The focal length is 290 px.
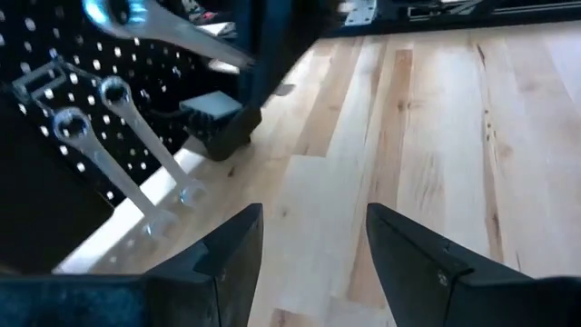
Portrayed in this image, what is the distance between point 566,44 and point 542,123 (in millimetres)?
188

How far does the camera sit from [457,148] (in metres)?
0.33

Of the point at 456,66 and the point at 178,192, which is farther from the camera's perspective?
the point at 456,66

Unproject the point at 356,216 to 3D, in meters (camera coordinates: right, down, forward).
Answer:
(0.064, 0.050, 0.294)

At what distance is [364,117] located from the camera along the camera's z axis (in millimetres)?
398

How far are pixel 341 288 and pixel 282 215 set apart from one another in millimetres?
98

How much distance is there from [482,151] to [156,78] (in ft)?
1.24

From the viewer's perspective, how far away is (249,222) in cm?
8.5

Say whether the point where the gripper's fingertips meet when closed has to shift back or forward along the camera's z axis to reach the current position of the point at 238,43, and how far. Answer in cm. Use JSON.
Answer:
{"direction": "forward", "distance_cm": 6.7}

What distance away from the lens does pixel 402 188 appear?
1.001 feet

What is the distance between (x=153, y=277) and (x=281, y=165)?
33.2 cm

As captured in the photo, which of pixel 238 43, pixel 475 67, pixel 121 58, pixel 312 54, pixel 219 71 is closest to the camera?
pixel 238 43

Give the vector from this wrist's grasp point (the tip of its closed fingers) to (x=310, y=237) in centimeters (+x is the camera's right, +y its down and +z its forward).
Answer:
(0.8, 5.1, 17.9)

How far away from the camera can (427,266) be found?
68 millimetres

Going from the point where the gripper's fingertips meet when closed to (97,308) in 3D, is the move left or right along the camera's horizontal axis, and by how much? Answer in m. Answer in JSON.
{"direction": "left", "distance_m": 0.034}

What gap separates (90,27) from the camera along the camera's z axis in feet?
0.89

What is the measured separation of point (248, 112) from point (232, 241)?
277 mm

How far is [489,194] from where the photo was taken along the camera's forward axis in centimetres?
27.9

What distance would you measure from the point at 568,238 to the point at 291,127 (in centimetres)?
31.0

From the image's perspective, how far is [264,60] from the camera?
0.17 metres

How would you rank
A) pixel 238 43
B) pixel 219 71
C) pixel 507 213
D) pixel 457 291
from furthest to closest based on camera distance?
pixel 219 71, pixel 507 213, pixel 238 43, pixel 457 291

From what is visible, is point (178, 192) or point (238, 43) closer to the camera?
point (238, 43)

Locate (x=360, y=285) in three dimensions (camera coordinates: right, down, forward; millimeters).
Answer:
(58, 101, 247)

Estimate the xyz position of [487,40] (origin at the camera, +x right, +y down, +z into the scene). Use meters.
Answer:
(0.311, -0.201, 0.464)

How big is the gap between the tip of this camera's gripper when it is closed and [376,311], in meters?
0.16

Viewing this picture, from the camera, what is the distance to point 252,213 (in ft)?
0.31

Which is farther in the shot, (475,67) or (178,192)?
(475,67)
